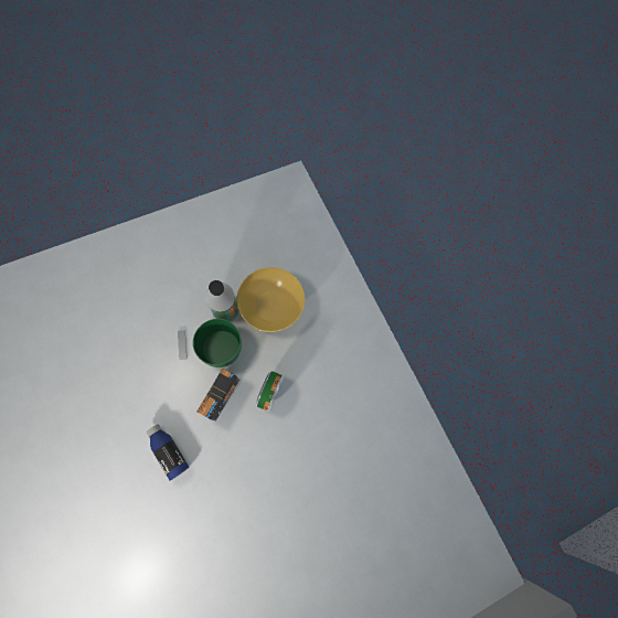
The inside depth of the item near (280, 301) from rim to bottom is 5.5 centimeters.
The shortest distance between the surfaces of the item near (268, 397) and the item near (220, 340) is 7.9 centimeters.
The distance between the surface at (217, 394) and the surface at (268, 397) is 10.7 centimeters.
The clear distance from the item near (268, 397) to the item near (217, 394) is 6.0 centimeters.
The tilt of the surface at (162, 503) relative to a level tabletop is 0 degrees.
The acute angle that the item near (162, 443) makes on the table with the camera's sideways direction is 55 degrees.
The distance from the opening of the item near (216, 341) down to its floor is 7.7 centimeters.
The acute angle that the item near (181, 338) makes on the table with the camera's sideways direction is 82 degrees.
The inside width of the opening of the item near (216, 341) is 10.1 centimeters.
